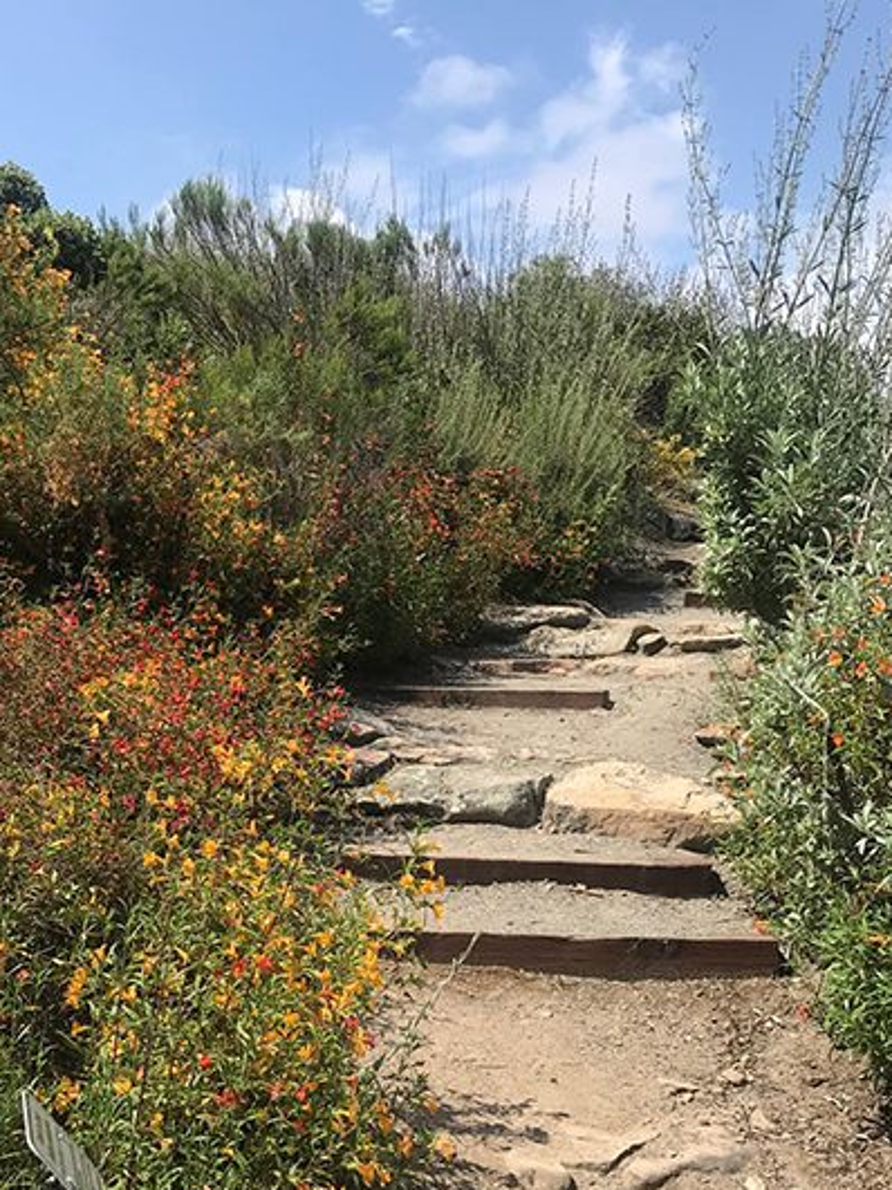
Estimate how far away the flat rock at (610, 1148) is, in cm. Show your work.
Edges: (550, 1135), (655, 1138)
Real size: about 27.0 cm
Size in the image = sqrt((655 - 550)^2 + (1138 - 1135)^2) = 105 px
Focal length: about 1240 px
Depth = focal length * real size / size in the image = 1240 * 27.0 / 105 = 318.9 cm
